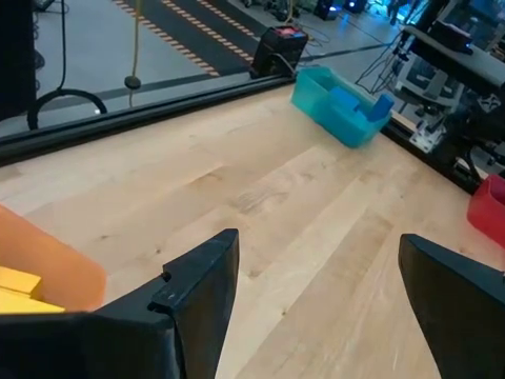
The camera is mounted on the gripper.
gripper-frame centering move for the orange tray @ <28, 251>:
left: 8.3 inches and down: 2.9 inches
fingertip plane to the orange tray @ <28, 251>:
5.0 inches
